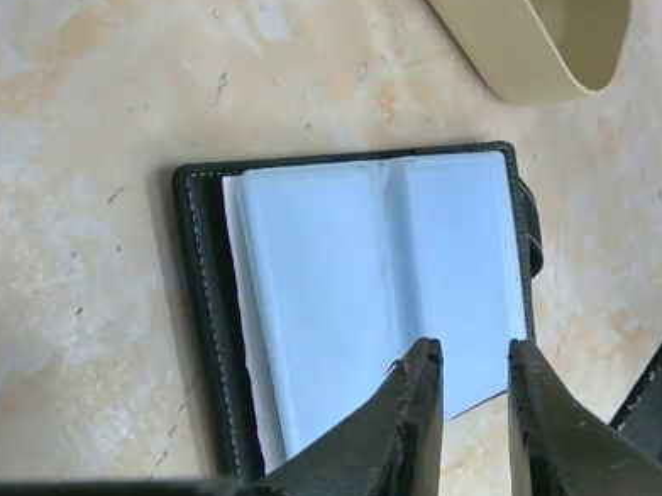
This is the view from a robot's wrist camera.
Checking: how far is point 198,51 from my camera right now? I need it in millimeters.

about 218 millimeters

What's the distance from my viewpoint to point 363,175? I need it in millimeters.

about 243 millimeters

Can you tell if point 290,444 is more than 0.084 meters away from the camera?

yep

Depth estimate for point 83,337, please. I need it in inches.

about 7.5 inches

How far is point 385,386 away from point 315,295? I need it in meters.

about 0.109 meters

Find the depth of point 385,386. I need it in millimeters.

about 116 millimeters

